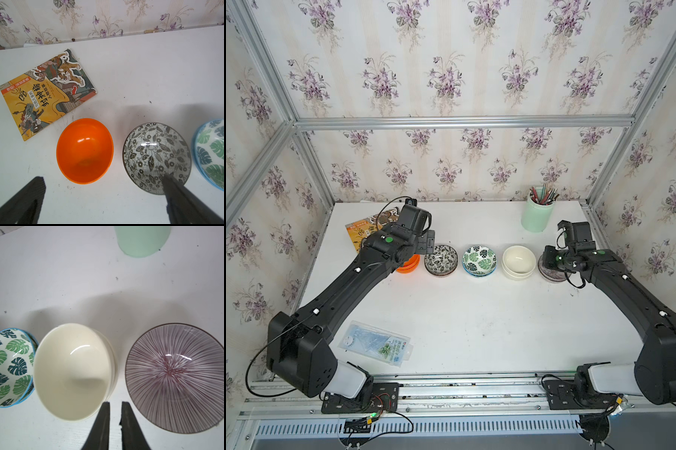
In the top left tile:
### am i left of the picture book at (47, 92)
nope

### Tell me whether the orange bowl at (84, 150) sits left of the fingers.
yep

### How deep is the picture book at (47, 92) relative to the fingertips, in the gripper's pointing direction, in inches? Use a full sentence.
In the pointing direction, the distance still to close between the jaws and the picture book at (47, 92) is 11.1in.

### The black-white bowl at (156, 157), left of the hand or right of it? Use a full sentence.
To line up with the black-white bowl at (156, 157), the gripper must shift right.

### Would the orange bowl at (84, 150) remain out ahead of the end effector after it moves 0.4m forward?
nope

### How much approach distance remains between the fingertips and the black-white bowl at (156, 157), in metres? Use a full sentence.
The along-axis distance from the fingertips to the black-white bowl at (156, 157) works out to 0.136m.

